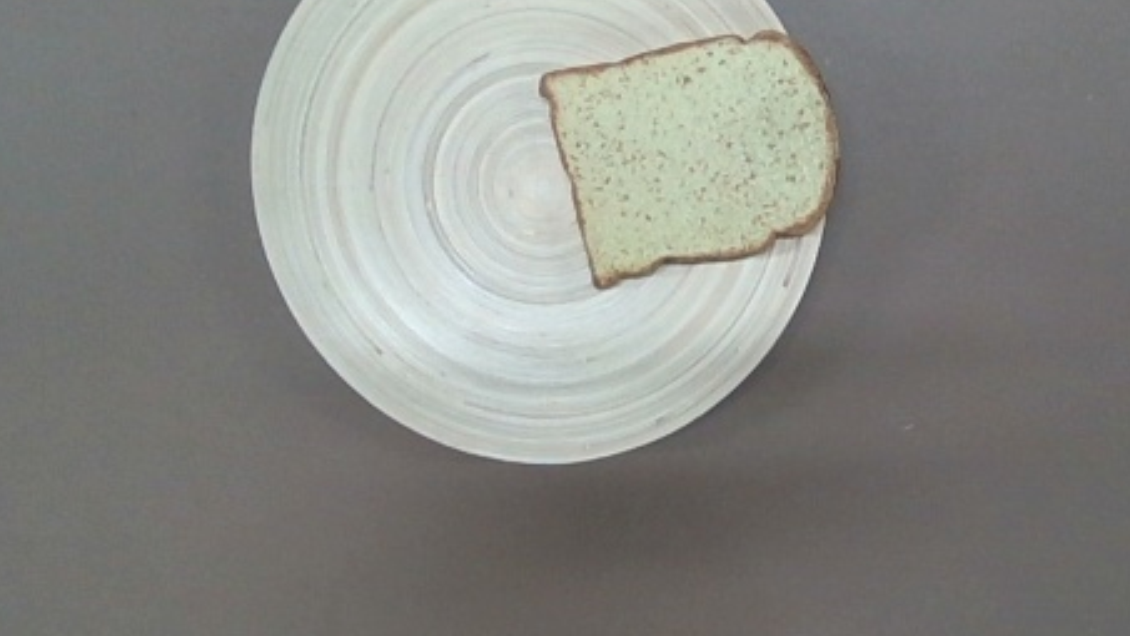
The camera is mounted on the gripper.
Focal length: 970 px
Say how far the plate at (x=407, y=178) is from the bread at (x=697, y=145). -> 6.3 inches
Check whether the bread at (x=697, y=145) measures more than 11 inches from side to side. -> no
